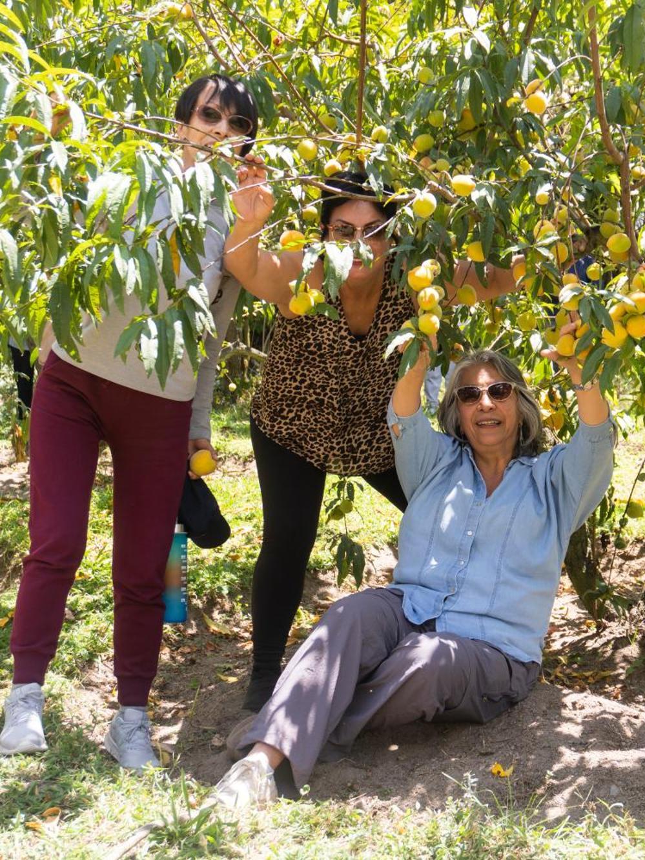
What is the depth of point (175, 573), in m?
2.992
